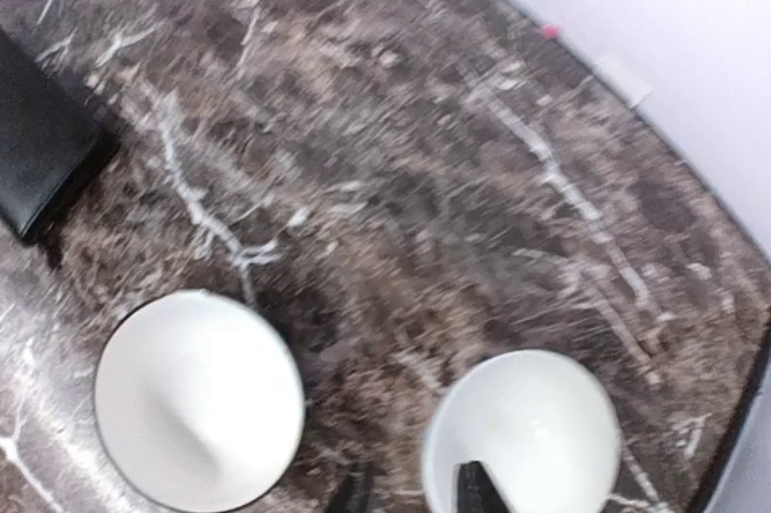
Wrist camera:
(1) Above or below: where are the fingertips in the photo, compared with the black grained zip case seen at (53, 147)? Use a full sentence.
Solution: In the photo, the fingertips are below the black grained zip case seen at (53, 147).
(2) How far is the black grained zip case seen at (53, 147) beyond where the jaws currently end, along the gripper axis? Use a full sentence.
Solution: Along the tool axis, the black grained zip case seen at (53, 147) sits beyond the tool tip by 193 millimeters.
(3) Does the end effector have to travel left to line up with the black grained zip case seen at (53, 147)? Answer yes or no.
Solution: yes
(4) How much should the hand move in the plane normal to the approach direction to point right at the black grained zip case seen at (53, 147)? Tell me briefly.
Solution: Move 254 millimeters left and 42 millimeters up.
